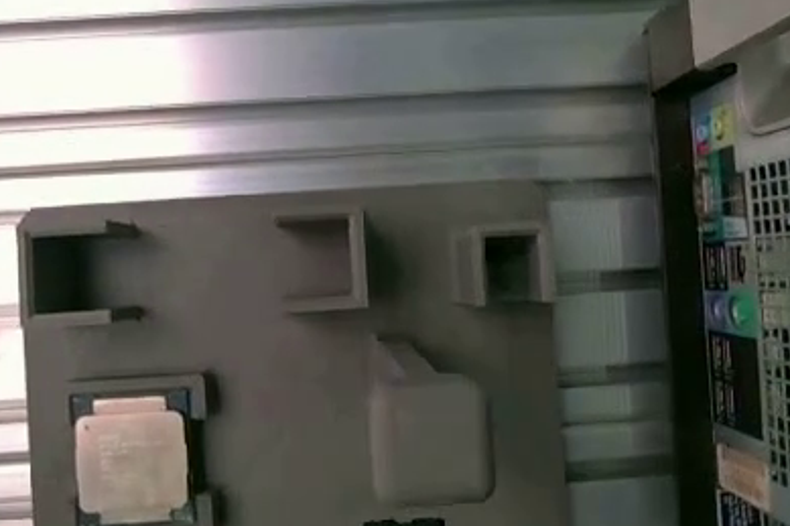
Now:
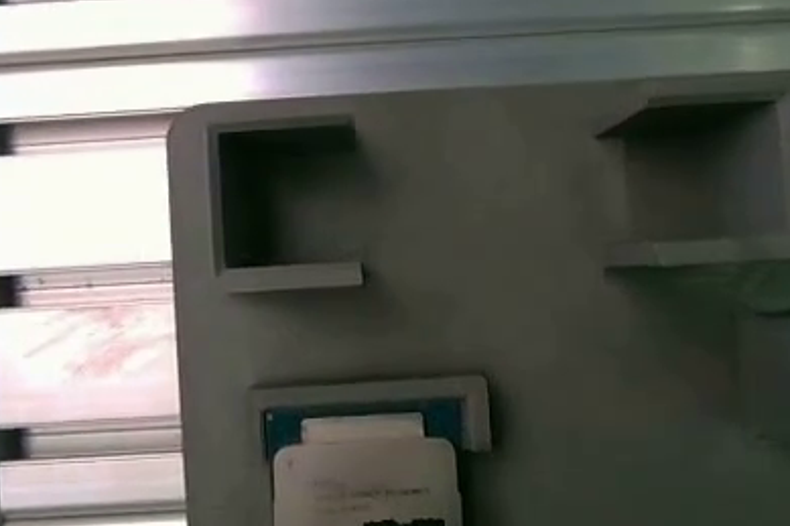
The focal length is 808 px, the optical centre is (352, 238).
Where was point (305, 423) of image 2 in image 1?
[96, 403]
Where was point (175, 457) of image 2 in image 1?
[23, 425]
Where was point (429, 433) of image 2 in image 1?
[169, 408]
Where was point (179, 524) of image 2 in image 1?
[26, 467]
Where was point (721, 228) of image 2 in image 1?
[351, 285]
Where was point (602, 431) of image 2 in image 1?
[285, 409]
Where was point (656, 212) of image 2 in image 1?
[319, 274]
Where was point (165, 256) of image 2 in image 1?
[16, 301]
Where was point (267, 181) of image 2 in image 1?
[81, 255]
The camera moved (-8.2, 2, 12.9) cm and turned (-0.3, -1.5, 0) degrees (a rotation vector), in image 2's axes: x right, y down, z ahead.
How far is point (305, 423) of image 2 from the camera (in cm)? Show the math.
In image 1: (96, 403)
Lens distortion: small
Corrected for the turn = (96, 403) rotated by (0.3, 1.5, 0) degrees = (119, 397)
Parallax in x = 119 - 305 = -186 px
Pixels from centre = 119 - 352 = -233 px
Depth = (focal length * move right - pixels from centre * move ahead) / parallax = (808 * (-8.2) - (-233) * 12.9) / (-186) = (-6625.6 - (-3005.7)) / (-186) = -3619.9 / (-186) = 19.5 cm
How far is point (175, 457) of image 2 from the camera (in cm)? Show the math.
In image 1: (23, 425)
Lens distortion: small
Corrected for the turn = (23, 425) rotated by (0.3, 1.5, 0) degrees = (48, 419)
Parallax in x = 48 - 175 = -127 px
Pixels from centre = 48 - 352 = -304 px
Depth = (focal length * move right - pixels from centre * move ahead) / parallax = (808 * (-8.2) - (-304) * 12.9) / (-127) = (-6625.6 - (-3921.6)) / (-127) = -2704 / (-127) = 21.3 cm
